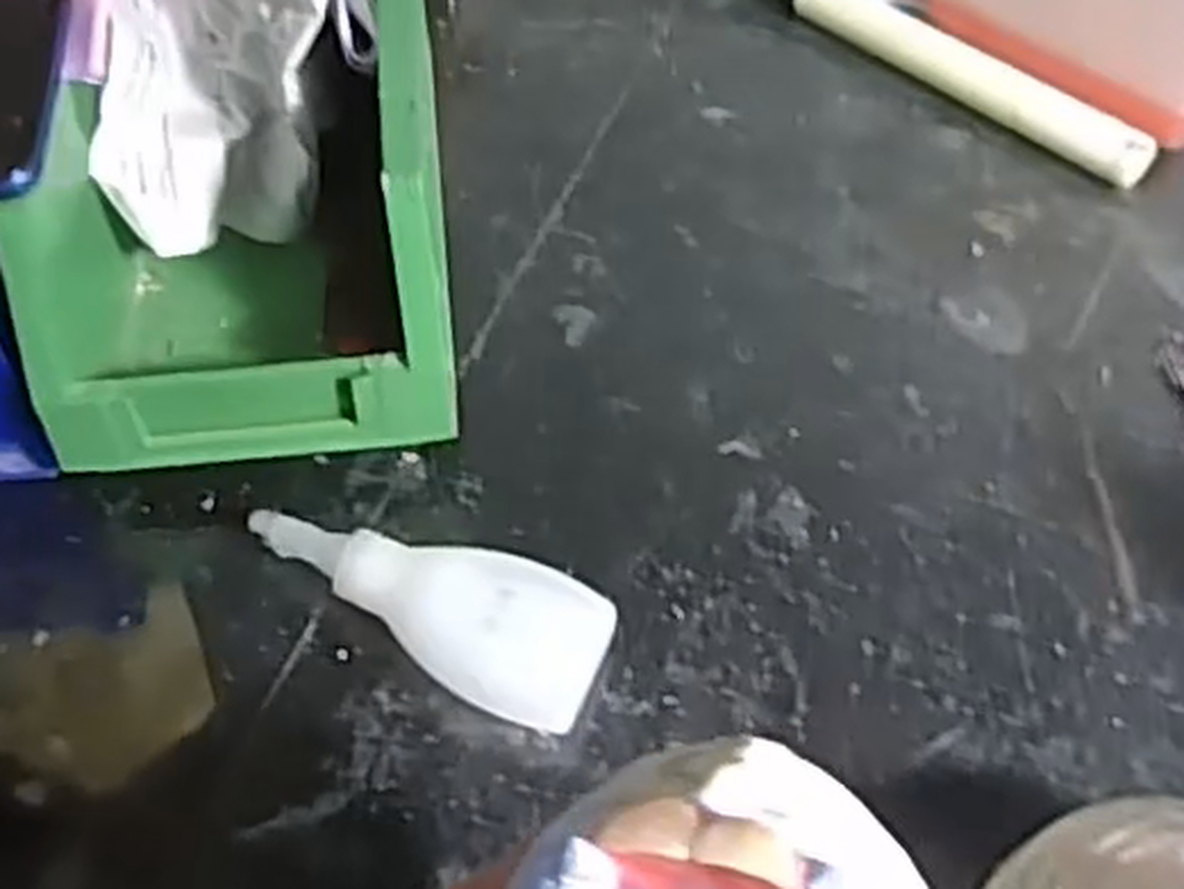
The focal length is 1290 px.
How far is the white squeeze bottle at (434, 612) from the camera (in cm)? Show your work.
Edges: (249, 515), (599, 674)
Physical span ~ 9.0 cm
Apparent span = sqrt((599 - 249)**2 + (674 - 515)**2) = 384 px
Depth = focal length * physical span / apparent span = 1290 * 9.0 / 384 = 30.2 cm
